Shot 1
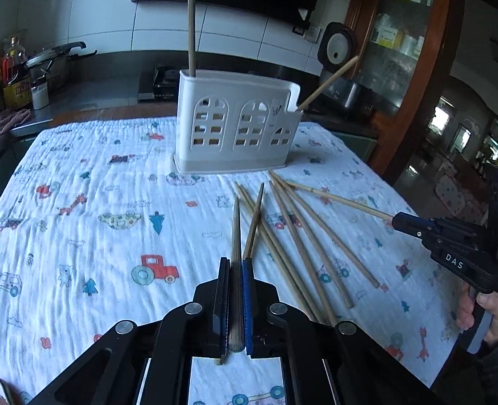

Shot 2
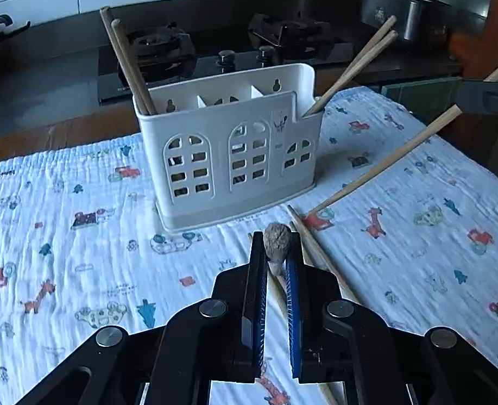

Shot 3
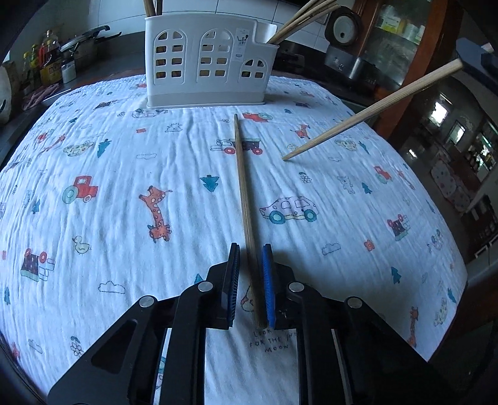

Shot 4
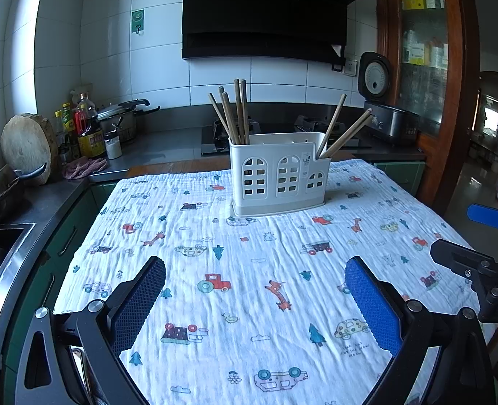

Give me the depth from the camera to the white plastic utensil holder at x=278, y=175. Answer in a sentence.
I'd say 40.1 cm.

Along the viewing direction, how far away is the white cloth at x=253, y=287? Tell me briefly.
Close to 29.2 cm.

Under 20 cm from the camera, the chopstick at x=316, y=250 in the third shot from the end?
No

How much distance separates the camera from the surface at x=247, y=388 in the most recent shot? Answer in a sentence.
It's roughly 17.2 cm from the lens.

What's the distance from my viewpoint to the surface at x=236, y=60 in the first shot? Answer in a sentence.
The depth is 99.4 cm.

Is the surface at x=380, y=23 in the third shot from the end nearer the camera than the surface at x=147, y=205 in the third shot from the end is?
No

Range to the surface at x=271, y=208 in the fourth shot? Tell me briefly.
About 43.5 cm from the camera.

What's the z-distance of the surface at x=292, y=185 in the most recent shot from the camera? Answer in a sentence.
I'd say 41.9 cm.

